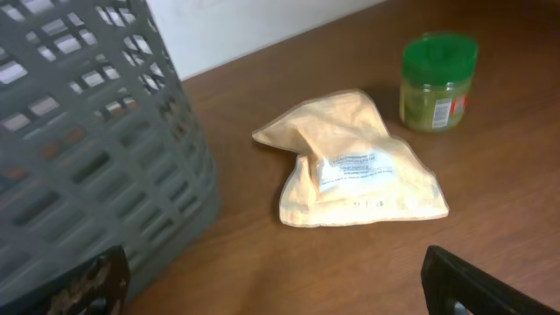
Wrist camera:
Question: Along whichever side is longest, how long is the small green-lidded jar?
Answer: roughly 4.0 inches

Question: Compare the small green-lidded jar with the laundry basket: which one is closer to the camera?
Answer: the laundry basket

